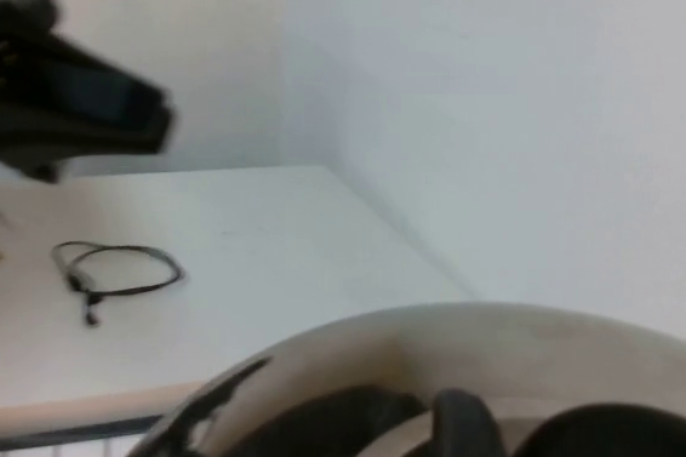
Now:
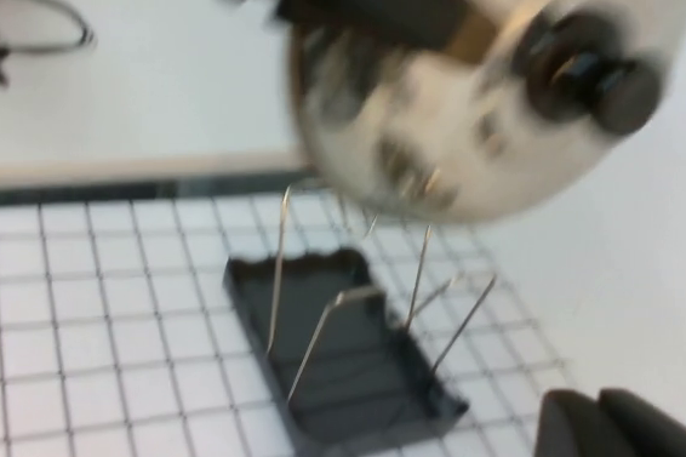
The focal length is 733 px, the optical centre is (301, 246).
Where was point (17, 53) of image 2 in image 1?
[110, 297]
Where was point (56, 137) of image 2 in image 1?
[137, 367]
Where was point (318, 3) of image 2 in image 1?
moved
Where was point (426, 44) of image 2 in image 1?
moved
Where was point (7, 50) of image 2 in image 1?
[101, 295]
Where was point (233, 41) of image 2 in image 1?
[320, 260]
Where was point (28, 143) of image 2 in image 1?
[109, 376]
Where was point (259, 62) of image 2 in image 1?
[347, 274]
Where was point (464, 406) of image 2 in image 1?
out of view
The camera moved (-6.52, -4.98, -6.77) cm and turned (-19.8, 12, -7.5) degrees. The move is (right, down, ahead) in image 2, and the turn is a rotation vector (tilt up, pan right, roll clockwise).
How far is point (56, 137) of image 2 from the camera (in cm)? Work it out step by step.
In image 1: (137, 367)
Lens distortion: small
Corrected for the turn = (137, 367) rotated by (19.8, -12, 7.5) degrees = (-37, 75)
Disparity in x = -37 - 56 = -93 px
Pixels from centre = -37 - 301 = -338 px
Depth = (focal length * move right - pixels from centre * move ahead) / disparity = (733 * (-6.52) - (-338) * (-6.77)) / (-93) = (-4779.16 - 2288.26) / (-93) = -7067.42 / (-93) = 76.0 cm
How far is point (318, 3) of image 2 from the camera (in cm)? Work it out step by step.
In image 1: it moved, so can't triangulate
Depth ~ 24.3 cm
